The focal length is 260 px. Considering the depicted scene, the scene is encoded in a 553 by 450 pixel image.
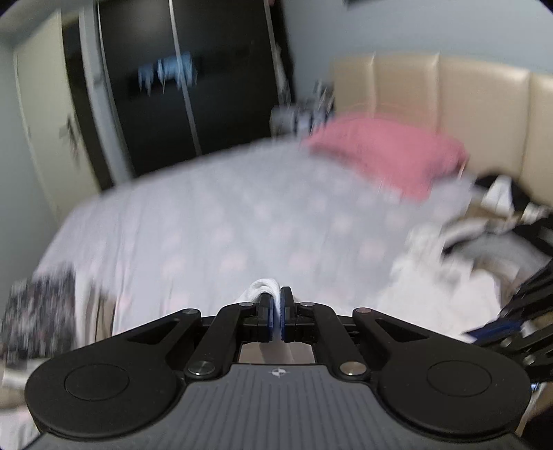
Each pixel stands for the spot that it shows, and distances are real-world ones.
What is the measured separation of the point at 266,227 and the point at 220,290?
0.243 m

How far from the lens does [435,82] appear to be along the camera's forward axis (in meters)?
0.820

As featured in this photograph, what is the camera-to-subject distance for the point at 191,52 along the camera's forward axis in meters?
1.477

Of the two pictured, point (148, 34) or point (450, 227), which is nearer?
point (450, 227)

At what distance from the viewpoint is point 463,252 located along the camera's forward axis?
1.565ft

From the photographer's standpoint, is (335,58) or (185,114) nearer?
(335,58)

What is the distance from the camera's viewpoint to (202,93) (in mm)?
1677

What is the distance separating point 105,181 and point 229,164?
118.2 cm

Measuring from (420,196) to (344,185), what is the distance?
269mm

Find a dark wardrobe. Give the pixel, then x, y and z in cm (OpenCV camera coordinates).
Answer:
(194,87), at (-64.3, -111.5, 163.1)

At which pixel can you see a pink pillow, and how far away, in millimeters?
[390, 152], 815 millimeters

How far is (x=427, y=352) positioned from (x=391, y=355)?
12 mm

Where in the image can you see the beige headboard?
[483, 100]

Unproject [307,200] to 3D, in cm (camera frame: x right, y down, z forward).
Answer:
(8.7, -11.4, 82.2)

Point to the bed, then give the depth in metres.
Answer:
(221, 221), 0.778 metres

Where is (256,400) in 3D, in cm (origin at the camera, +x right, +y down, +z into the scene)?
(-0.5, 3.8, 5.1)

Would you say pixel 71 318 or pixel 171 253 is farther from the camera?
pixel 171 253

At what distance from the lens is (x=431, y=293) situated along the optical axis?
46.1 cm

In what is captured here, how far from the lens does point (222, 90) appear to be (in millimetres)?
1720

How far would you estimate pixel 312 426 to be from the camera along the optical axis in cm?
4.3

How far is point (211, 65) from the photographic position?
62.46 inches
